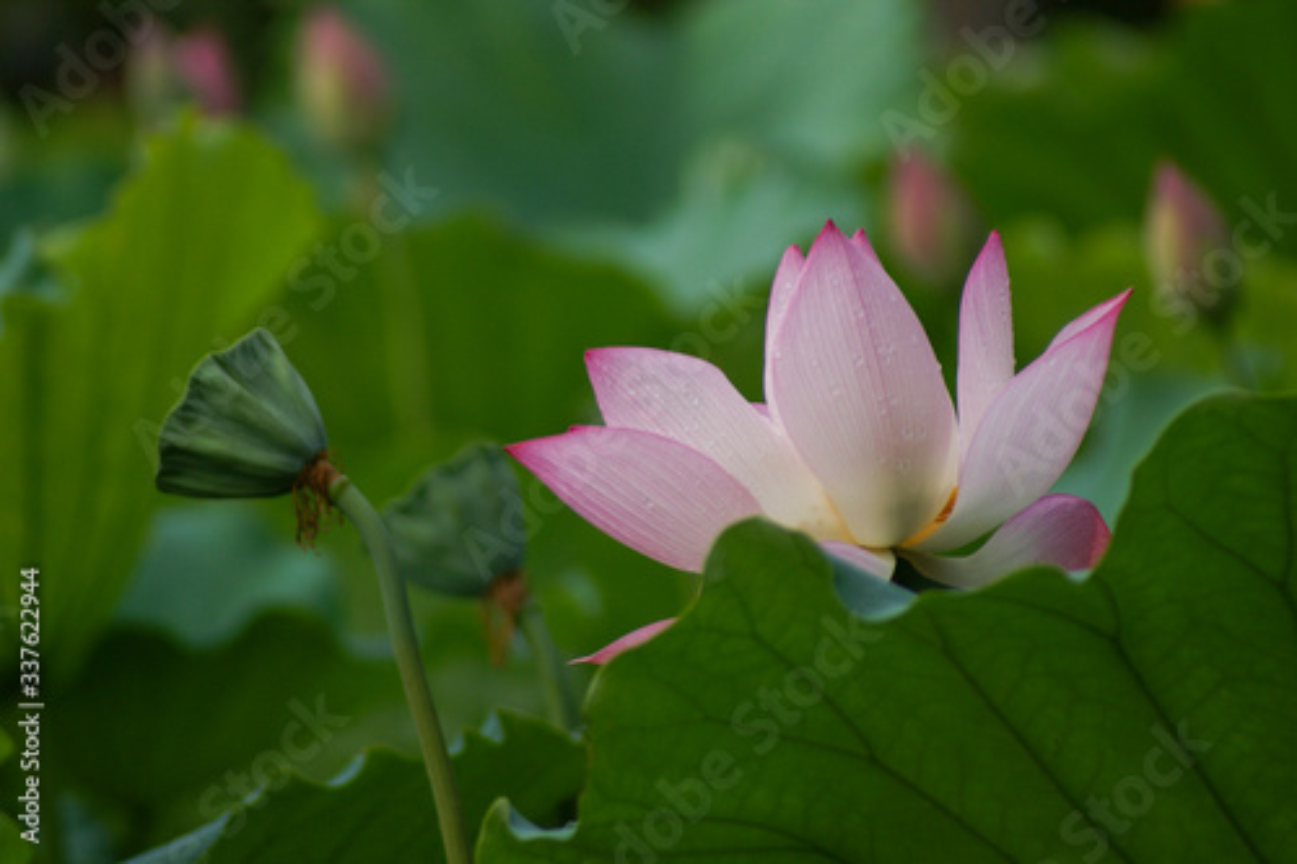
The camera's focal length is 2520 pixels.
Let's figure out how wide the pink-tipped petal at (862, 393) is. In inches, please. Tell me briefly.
Just about 2.2 in.
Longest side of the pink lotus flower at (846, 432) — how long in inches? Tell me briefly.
Approximately 7.5 in.
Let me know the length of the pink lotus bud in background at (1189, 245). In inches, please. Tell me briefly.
3.7 in.
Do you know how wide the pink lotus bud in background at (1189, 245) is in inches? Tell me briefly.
1.9 in wide.
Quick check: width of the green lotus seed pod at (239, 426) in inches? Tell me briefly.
Somewhere near 2.3 in.
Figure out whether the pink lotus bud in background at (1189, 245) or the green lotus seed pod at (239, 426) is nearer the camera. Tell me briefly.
It's the green lotus seed pod.
